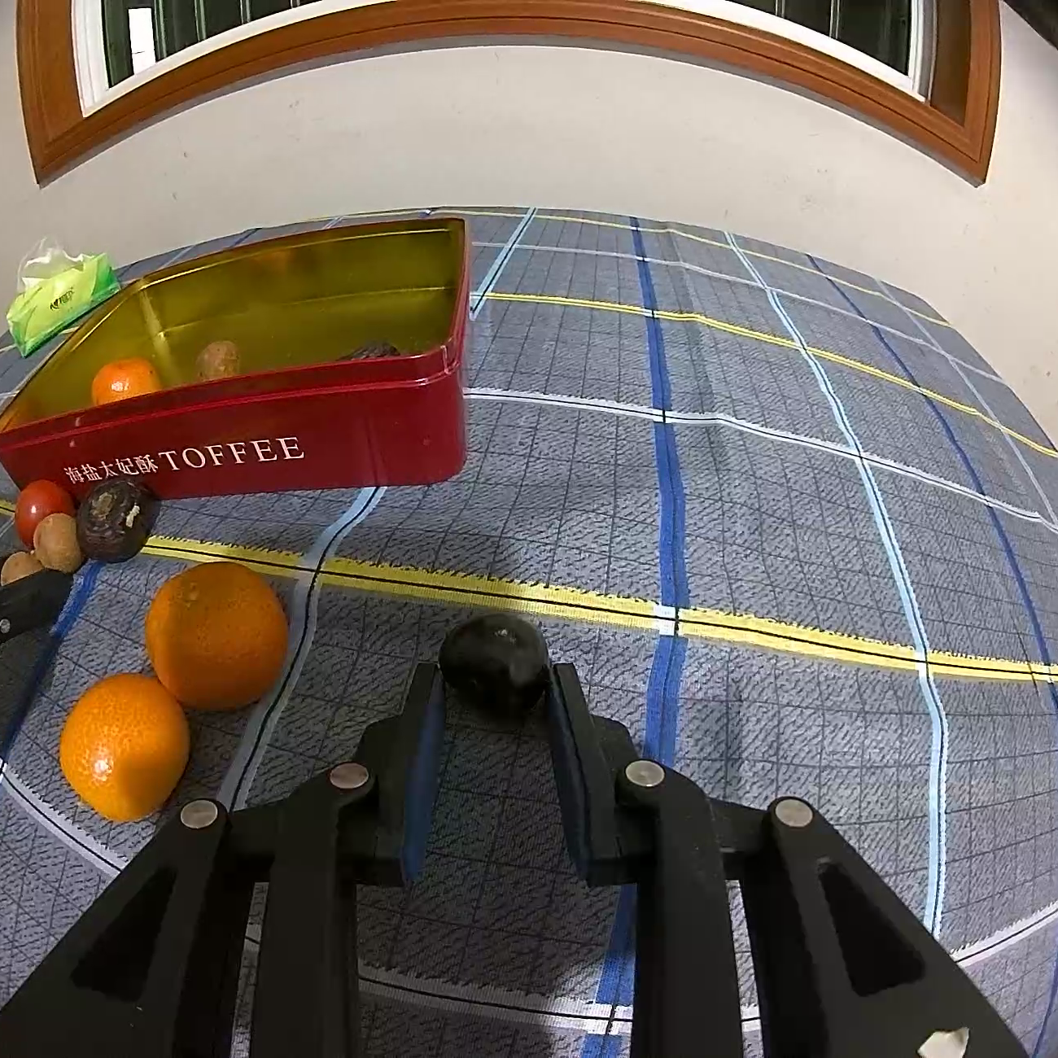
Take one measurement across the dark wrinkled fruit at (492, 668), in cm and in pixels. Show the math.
Physical size: about 2.3 cm
Endpoints: (478, 704), (514, 616)
Size in pixels = sqrt((514 - 478)^2 + (704 - 616)^2) = 95 px
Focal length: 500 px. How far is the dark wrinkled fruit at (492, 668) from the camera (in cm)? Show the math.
Distance from the camera = focal length * physical size / size in pixels = 500 * 2.3 / 95 = 12.1 cm
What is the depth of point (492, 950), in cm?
8.9
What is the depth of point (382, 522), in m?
0.166
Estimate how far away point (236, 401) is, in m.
0.143
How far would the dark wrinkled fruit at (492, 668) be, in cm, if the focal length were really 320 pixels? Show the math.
Distance from the camera = focal length * physical size / size in pixels = 320 * 2.3 / 95 = 7.7 cm
